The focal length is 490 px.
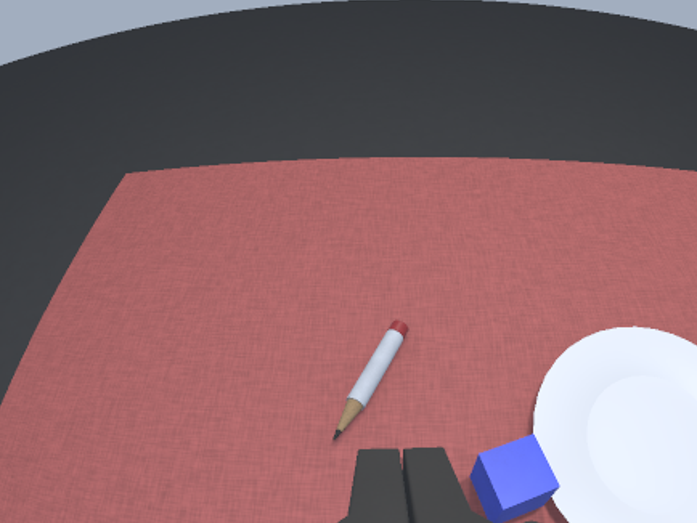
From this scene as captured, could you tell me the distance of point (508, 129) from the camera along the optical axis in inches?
87.38

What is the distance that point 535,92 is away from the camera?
8.273 ft

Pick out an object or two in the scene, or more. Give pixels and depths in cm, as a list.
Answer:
- cube (513,478): 31.3 cm
- plate (651,448): 35.3 cm
- marker (371,374): 42.1 cm

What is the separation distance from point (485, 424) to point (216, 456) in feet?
0.765

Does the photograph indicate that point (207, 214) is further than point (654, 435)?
Yes

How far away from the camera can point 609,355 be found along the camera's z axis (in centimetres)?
41.9

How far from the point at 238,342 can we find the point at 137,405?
119mm

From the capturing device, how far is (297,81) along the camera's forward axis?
2.761 metres

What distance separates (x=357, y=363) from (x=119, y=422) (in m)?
0.235

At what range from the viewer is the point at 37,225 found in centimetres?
197.2

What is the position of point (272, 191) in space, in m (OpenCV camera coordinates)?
(-0.102, -0.095, 0.657)

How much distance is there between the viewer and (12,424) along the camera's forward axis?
1.360 feet

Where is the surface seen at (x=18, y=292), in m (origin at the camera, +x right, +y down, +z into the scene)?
(-1.308, 0.103, 1.658)

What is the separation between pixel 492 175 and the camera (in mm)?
653

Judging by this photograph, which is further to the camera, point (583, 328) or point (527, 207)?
point (527, 207)

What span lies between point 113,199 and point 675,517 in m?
0.790

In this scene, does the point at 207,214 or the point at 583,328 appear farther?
the point at 207,214

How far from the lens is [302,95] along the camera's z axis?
8.543 ft
